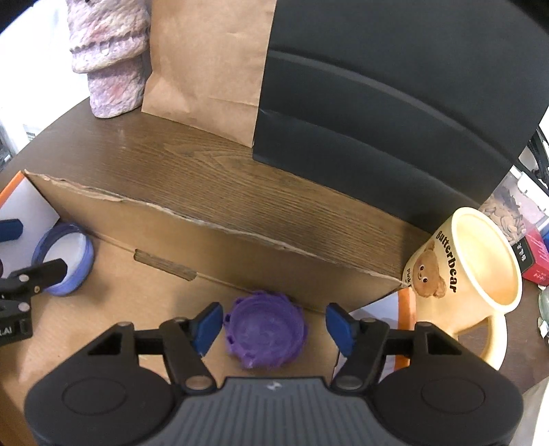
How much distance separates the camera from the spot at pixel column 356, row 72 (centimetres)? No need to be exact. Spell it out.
Seventeen centimetres
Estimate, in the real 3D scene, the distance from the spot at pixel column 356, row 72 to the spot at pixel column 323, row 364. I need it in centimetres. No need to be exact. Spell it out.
Twenty-three centimetres
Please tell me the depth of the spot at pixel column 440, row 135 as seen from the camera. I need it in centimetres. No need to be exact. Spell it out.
Seventeen centimetres
